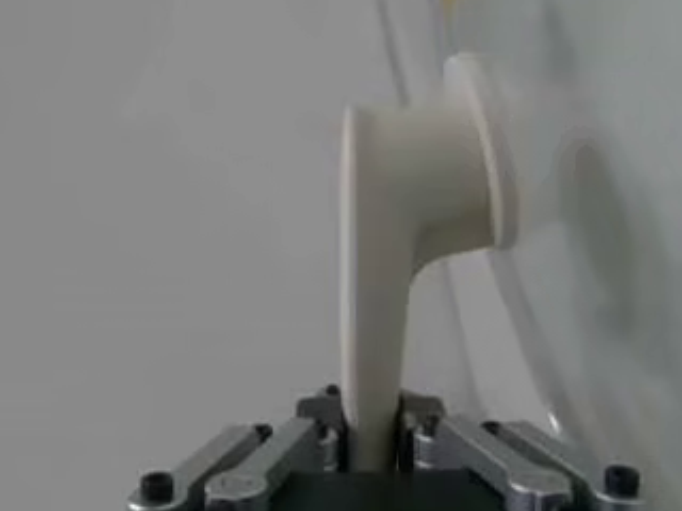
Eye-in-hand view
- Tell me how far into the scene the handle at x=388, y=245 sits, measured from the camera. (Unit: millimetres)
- 215 millimetres
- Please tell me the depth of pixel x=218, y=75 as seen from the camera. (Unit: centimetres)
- 51.9 centimetres
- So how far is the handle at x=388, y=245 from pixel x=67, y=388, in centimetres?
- 39.4 centimetres
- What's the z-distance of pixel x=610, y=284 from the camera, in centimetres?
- 22.1 centimetres
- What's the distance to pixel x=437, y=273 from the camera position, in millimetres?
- 535 millimetres
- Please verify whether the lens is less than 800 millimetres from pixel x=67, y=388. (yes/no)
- yes
